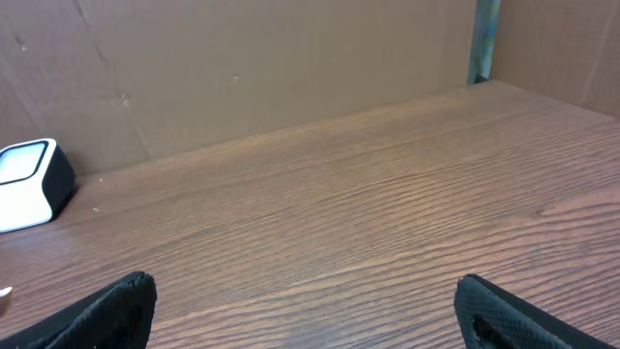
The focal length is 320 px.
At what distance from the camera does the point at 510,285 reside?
263 mm

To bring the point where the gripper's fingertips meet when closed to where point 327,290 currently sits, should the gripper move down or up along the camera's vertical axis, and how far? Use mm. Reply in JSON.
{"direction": "down", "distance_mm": 72}

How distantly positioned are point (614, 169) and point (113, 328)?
50.7 cm

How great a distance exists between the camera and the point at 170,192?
1.564ft

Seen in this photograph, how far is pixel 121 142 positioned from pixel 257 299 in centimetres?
44.0

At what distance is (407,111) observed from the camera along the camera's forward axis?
23.85 inches

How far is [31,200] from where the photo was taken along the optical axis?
0.437 meters

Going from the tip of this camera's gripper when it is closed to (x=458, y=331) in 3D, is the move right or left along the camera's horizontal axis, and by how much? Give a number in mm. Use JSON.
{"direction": "right", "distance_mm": 115}

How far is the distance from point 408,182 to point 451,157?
0.293ft

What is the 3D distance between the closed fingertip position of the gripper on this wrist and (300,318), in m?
0.193

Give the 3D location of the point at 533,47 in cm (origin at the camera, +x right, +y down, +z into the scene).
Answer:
(41.0, -22.9, 56.4)

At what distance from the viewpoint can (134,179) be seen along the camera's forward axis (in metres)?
0.535

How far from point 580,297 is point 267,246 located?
0.911 ft

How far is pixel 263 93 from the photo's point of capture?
0.583 metres

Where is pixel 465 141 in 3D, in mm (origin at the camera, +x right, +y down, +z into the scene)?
(240, -49, 475)

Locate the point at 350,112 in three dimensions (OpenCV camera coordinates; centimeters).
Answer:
(8.7, -12.2, 64.0)

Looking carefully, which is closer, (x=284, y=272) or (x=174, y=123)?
(x=284, y=272)

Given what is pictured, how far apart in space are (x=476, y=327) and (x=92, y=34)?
23.77 inches

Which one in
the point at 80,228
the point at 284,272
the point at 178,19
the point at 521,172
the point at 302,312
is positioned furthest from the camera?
the point at 178,19

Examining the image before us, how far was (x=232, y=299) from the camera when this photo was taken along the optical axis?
29.3 centimetres

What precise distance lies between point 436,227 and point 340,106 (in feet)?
1.177

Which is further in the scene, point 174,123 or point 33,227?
point 174,123

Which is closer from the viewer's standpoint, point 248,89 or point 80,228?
point 80,228

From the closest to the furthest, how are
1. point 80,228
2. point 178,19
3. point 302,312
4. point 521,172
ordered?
point 302,312 < point 521,172 < point 80,228 < point 178,19

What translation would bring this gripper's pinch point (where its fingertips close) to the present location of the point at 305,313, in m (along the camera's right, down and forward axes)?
(-0.001, 0.085, 0.174)

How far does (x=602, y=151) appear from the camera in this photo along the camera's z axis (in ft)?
1.323

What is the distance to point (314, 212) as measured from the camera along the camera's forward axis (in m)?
0.383
